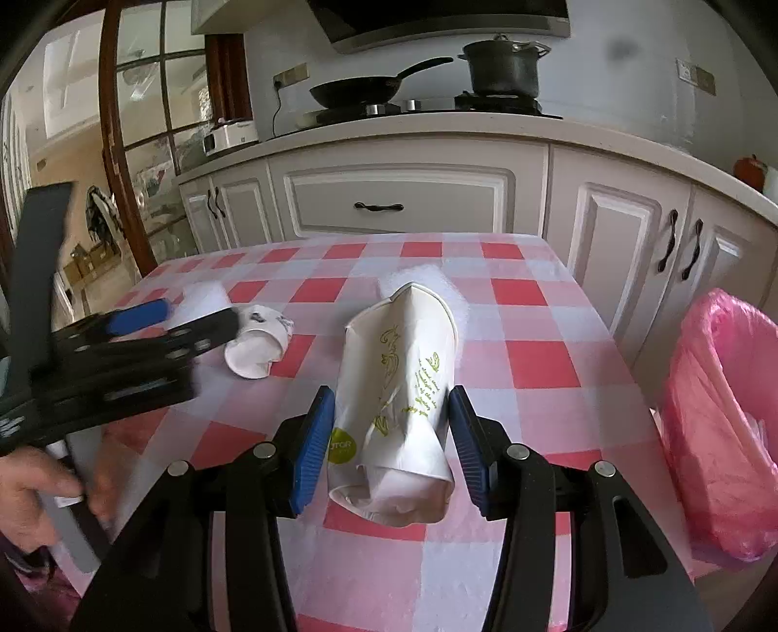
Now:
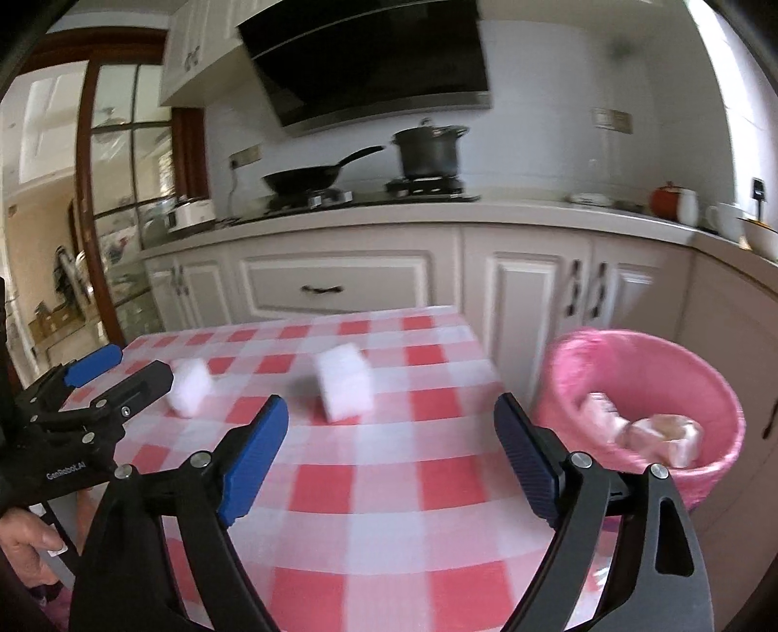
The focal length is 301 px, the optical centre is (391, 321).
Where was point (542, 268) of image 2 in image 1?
[638, 211]
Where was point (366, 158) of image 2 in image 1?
[431, 71]
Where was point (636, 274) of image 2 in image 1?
[729, 243]
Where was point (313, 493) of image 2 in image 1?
hidden
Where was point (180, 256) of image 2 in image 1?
[216, 176]
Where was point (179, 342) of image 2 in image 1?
[204, 266]
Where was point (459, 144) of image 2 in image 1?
[534, 69]
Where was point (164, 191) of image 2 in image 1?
[202, 117]
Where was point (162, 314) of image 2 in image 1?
[198, 241]
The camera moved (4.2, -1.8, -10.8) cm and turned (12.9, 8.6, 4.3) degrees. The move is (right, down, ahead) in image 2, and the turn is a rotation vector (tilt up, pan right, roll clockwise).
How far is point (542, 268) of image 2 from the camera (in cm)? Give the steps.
Match in image 1: (638, 211)
Lens distortion: too large to triangulate
Depth by eye ≈ 58.1 cm
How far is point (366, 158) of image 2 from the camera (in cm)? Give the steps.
Match in image 1: (431, 71)
Lens distortion: too large to triangulate
Depth by eye ≈ 113.1 cm
